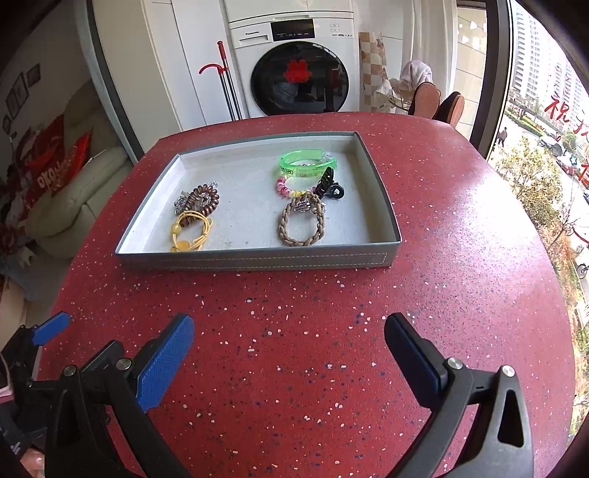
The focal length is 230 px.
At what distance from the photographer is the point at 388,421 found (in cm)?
11.8

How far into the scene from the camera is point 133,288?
215mm

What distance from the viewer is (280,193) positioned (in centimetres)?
26.2

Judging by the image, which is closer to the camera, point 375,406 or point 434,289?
point 375,406

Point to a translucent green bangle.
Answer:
(307,162)

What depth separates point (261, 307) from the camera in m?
0.19

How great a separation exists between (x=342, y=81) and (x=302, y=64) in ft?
0.72

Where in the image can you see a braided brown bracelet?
(301,228)

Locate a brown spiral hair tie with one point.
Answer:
[200,199]

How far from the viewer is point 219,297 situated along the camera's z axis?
0.20 meters

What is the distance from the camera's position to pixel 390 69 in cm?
84.0

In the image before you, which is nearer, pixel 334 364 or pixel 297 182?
pixel 334 364

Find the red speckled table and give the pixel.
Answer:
[460,228]

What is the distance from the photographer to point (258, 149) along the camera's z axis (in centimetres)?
32.1

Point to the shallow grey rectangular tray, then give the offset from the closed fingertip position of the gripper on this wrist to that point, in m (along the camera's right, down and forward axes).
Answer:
(257, 259), offset (-0.027, -0.029, 0.062)

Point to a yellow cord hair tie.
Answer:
(191,230)

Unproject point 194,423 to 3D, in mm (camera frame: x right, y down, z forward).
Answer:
(-75, 138, 130)

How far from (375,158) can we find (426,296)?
0.22 meters

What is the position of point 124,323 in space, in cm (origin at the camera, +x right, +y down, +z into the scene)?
(-17.8, 7.9, 18.9)

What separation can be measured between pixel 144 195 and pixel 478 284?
19.34 inches

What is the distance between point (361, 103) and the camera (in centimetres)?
103.6

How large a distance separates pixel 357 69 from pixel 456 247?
3.756 ft

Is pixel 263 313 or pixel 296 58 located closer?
pixel 263 313
